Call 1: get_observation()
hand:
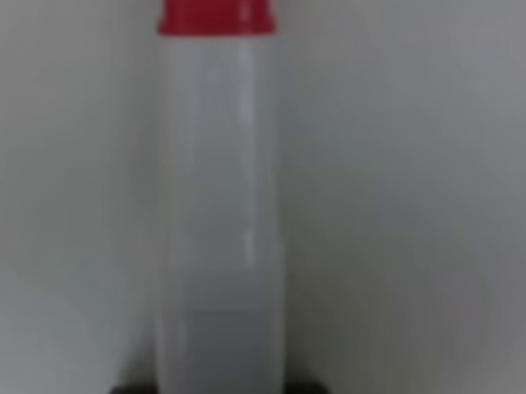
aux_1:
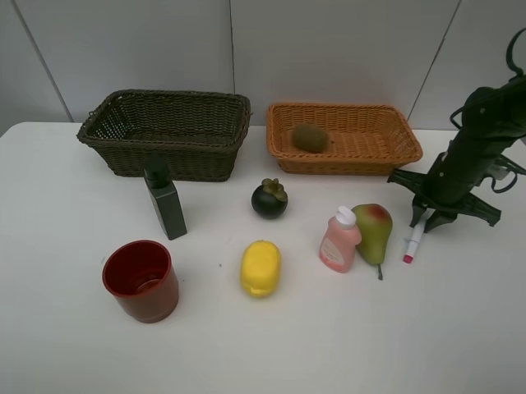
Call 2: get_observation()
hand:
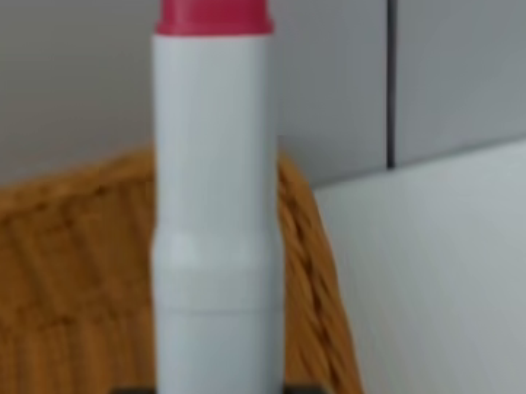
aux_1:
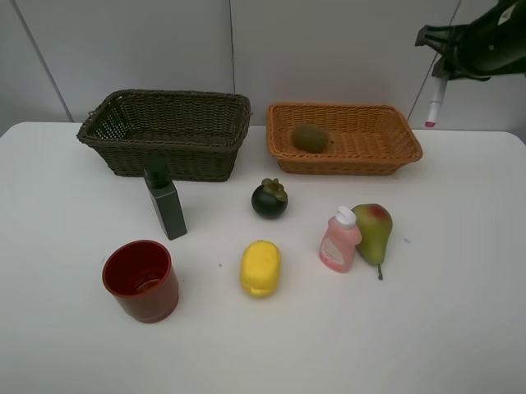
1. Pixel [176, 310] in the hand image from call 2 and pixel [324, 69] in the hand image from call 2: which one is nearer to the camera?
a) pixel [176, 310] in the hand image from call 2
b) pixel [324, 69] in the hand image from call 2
a) pixel [176, 310] in the hand image from call 2
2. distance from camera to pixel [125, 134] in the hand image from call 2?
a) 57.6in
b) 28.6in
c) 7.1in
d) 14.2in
d) 14.2in
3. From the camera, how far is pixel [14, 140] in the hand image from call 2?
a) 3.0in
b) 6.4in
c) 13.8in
c) 13.8in
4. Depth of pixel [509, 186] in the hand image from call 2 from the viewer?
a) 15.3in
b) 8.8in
a) 15.3in
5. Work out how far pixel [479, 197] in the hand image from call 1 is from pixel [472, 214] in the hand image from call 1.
0.1in
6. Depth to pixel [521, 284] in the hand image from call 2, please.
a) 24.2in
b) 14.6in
b) 14.6in
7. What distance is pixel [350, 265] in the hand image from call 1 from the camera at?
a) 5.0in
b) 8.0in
a) 5.0in
